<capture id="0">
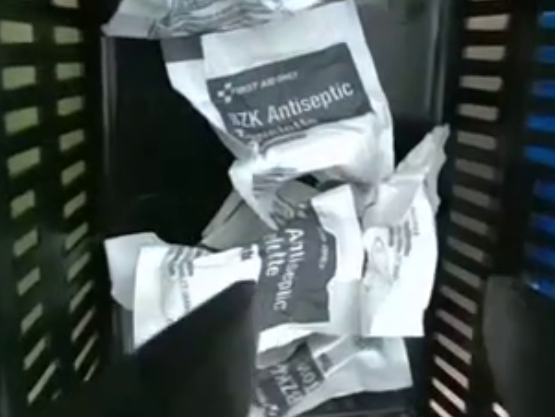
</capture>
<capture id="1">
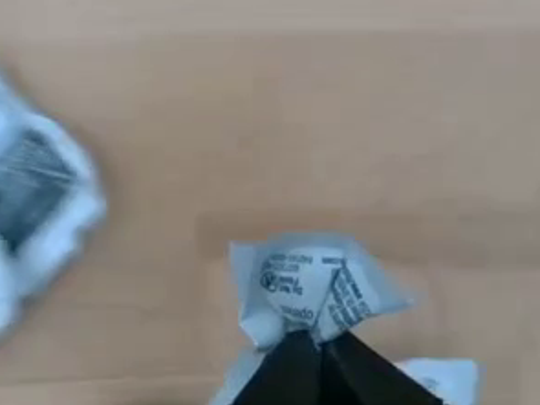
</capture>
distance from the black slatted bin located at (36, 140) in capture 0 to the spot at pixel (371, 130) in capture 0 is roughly 7.1 cm
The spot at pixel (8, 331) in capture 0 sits 9.9 cm from the camera.
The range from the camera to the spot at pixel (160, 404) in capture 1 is 16.7 cm.
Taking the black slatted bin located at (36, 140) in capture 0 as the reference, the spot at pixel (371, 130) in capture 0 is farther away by 3.0 cm.
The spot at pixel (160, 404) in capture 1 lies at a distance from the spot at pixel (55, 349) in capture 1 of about 3.4 cm.
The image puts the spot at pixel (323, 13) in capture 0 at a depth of 13.9 cm.
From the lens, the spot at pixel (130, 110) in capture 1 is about 16.0 cm away.
